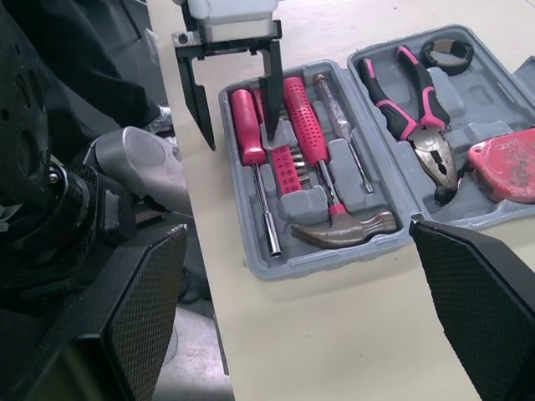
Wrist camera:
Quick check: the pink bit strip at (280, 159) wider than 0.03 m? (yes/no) no
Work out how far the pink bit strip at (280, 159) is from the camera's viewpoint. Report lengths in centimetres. 27.9 cm
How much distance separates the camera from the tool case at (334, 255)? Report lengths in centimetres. 22.9 cm
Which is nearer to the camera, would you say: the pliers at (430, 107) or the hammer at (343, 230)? the hammer
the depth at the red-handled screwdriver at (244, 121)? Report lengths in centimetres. 29.9 cm
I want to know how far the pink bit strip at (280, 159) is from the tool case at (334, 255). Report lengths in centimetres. 9.5 cm
